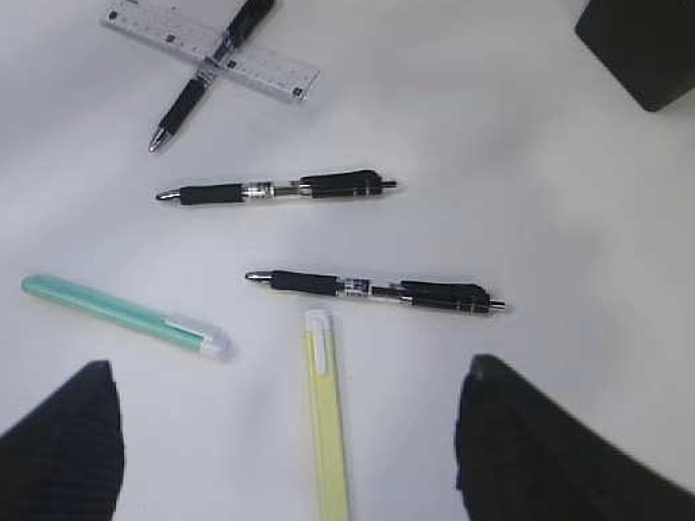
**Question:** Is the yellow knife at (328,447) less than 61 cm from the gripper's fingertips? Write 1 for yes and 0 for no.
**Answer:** 1

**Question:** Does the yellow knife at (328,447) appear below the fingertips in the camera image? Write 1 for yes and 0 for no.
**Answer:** 1

